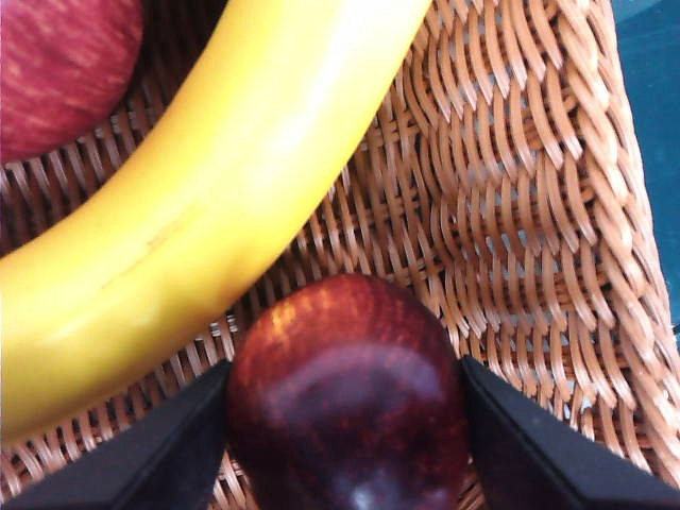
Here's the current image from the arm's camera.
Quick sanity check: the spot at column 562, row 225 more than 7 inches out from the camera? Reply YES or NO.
NO.
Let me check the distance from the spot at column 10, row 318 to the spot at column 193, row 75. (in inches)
2.6 inches.
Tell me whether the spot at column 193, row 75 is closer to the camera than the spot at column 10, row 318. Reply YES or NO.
NO.
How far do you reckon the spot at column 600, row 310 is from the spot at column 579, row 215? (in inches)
0.9 inches.
